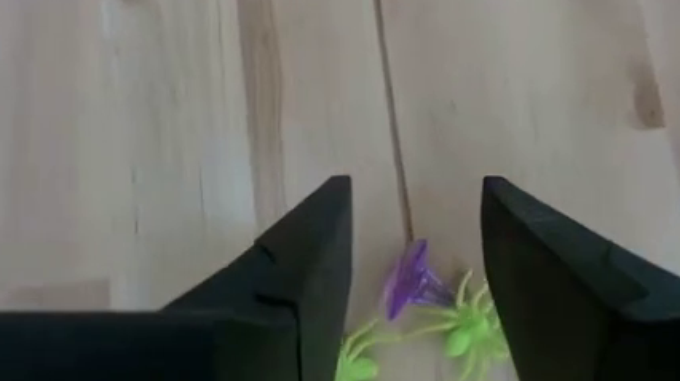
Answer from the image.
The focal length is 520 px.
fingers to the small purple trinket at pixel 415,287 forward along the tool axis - 2.9 cm
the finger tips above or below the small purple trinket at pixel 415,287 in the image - above
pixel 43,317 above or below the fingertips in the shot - below
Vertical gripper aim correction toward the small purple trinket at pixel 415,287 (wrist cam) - down
